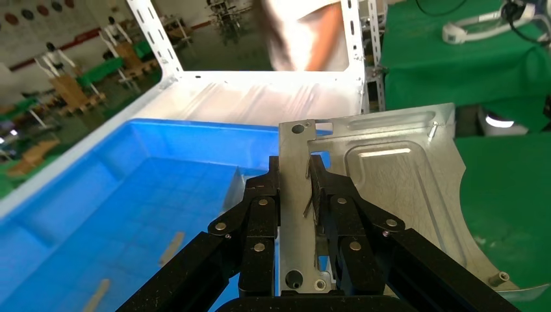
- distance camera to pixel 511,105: 111.7 centimeters
